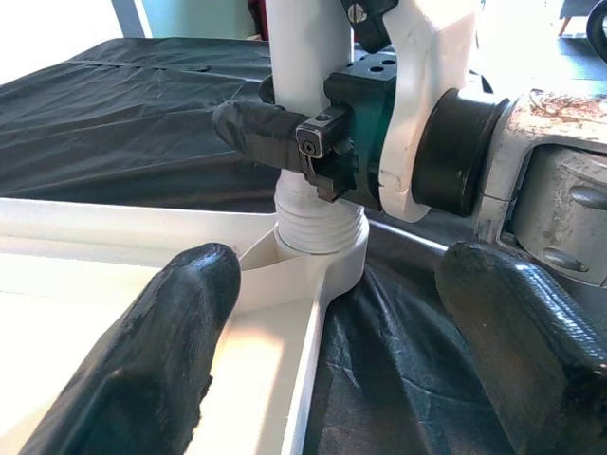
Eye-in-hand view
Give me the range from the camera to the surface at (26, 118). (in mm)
From where the picture was taken, the surface at (26, 118) is about 454 millimeters away.
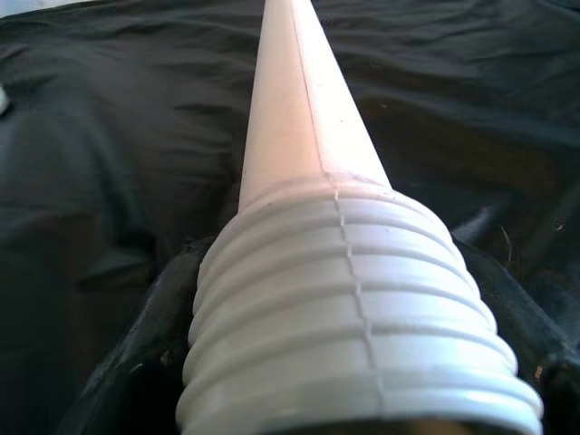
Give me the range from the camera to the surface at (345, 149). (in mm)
From where the picture was taken, the surface at (345, 149) is about 75 millimeters away.
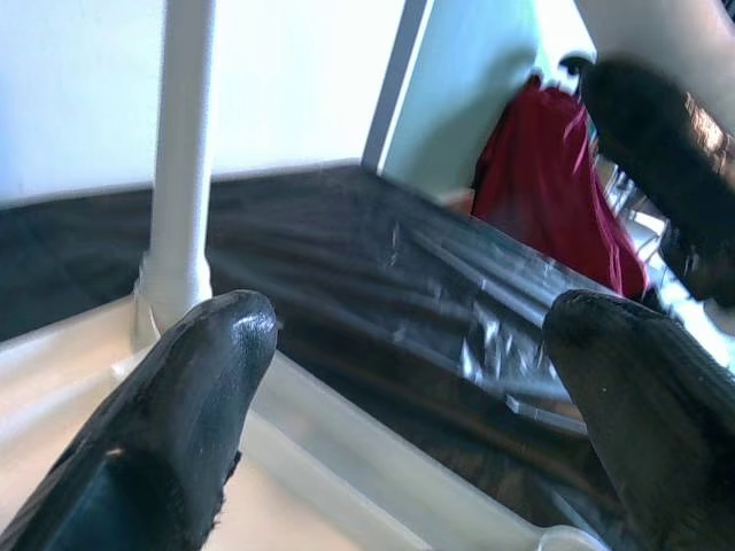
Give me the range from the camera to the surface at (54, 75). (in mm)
From where the picture was taken, the surface at (54, 75) is about 386 millimeters away.
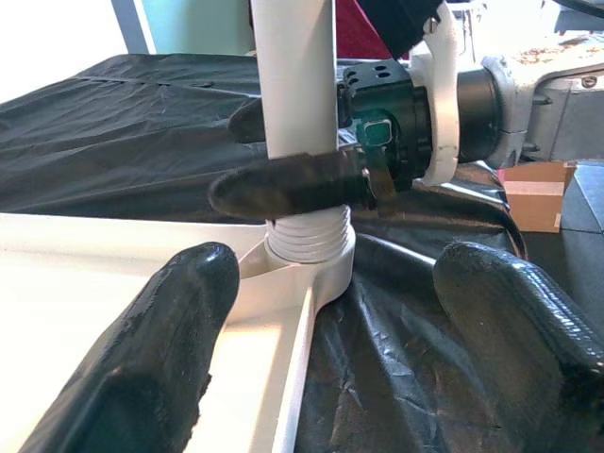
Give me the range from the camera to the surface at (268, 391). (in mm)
From where the picture was taken, the surface at (268, 391) is about 181 millimeters away.
